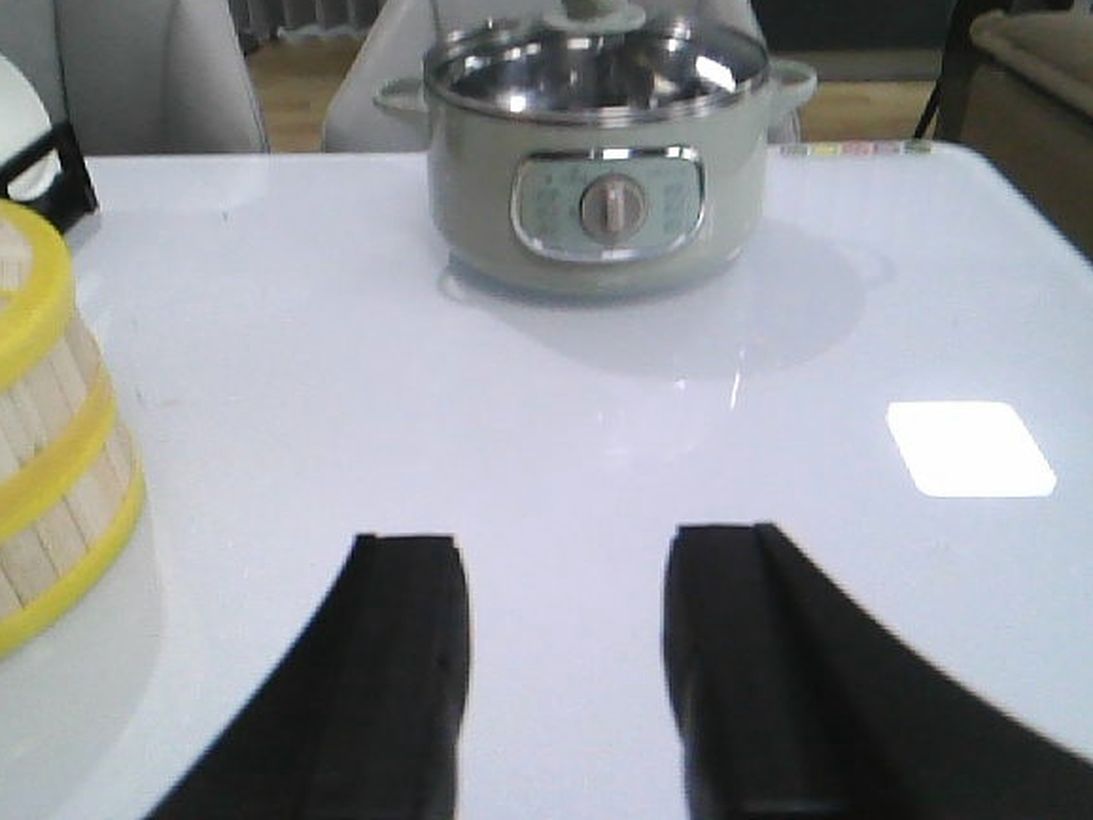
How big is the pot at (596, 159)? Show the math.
Physical span ≈ 25.0 cm
Edges: (423, 63), (757, 220)
Apparent span = √((757 − 423)² + (220 − 63)²) = 369 px
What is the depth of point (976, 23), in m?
1.558
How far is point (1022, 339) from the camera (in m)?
0.585
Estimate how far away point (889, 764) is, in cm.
6.9
